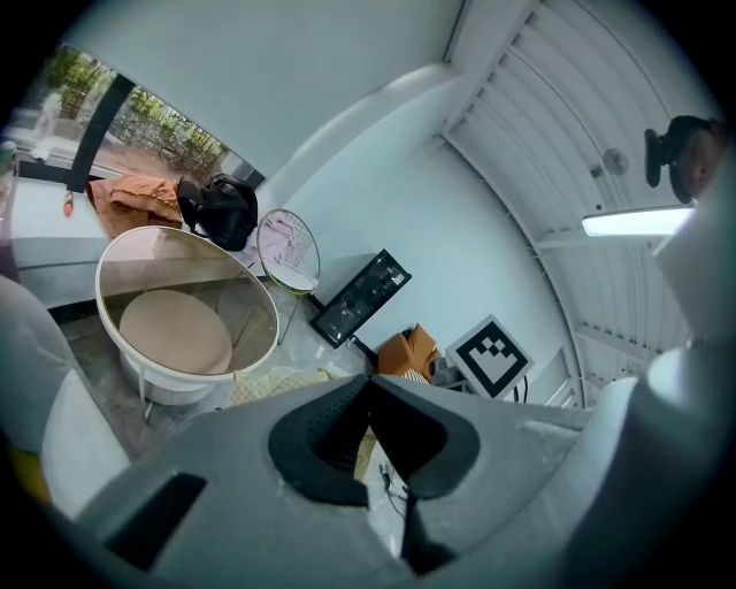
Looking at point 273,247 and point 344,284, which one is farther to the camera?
point 344,284

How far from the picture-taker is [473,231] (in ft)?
6.618

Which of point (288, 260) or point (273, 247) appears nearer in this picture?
point (273, 247)

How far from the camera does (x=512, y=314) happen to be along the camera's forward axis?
7.169 ft

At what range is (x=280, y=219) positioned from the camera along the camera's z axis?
2.975ft

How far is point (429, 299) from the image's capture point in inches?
83.69

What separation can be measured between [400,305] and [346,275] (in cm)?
75.9

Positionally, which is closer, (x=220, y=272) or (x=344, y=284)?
(x=220, y=272)

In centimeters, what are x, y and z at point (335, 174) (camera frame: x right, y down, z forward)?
(-23.3, -81.8, 109.7)

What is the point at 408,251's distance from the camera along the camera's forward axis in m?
2.023

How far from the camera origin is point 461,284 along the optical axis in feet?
6.912

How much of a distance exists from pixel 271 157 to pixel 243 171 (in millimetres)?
320

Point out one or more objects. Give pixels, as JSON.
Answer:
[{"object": "ceiling light", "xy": [644, 219]}, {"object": "window", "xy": [148, 116]}]

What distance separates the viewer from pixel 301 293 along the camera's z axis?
1.000 m

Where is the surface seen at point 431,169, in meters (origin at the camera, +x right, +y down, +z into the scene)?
(0.818, -1.536, 1.905)

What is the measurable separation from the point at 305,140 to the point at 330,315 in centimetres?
149.4

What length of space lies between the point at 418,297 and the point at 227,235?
1971 millimetres

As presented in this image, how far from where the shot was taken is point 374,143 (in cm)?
108.9
